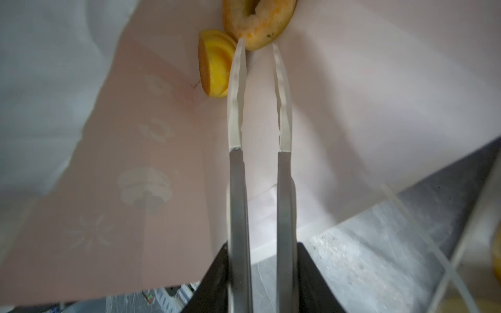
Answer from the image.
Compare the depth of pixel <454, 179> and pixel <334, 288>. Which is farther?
pixel <334, 288>
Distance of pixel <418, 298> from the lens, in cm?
~15.0 centimeters
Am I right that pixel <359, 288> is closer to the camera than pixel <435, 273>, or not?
no
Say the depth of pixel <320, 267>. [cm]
~19.0 centimeters
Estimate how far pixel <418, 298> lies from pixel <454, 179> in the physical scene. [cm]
~10.1 centimeters
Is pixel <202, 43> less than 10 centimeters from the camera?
no
